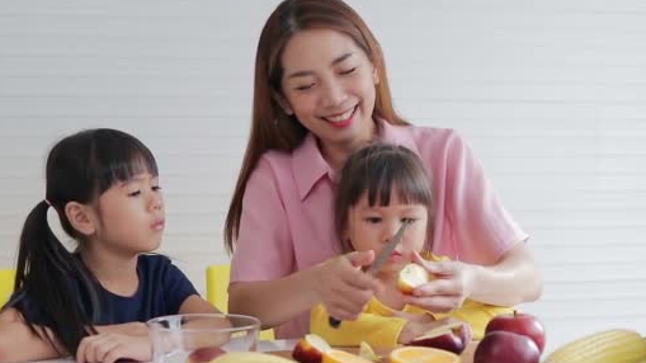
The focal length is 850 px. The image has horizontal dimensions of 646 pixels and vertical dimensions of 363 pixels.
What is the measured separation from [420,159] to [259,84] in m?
0.38

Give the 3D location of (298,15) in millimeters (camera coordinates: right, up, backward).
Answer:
(-49, 336, -1717)

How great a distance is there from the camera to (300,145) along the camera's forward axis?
6.02ft

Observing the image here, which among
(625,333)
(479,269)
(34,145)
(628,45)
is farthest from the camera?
(628,45)

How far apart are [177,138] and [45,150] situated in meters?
0.43

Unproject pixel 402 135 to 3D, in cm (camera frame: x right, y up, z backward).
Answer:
(17, 10, -180)

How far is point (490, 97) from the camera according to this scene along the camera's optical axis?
3.11m

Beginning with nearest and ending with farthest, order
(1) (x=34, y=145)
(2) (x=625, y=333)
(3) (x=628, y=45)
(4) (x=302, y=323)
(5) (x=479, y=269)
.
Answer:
(2) (x=625, y=333)
(5) (x=479, y=269)
(4) (x=302, y=323)
(1) (x=34, y=145)
(3) (x=628, y=45)

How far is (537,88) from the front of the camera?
3161 mm

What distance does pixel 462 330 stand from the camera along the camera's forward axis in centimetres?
116

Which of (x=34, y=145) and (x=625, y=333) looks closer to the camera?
(x=625, y=333)

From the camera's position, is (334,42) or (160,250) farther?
(160,250)

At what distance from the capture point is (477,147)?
311 cm

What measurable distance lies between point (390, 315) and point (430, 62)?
5.77ft

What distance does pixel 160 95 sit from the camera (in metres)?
2.82

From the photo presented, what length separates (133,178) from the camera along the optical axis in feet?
5.65

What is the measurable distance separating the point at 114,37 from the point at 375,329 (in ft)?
5.91

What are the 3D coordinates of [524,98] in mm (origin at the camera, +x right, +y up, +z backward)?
(749, 308, -3152)

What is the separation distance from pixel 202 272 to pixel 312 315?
4.61ft

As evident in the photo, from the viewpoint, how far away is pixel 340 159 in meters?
1.81

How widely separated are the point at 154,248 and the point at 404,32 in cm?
160

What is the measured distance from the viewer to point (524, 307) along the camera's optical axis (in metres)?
3.22
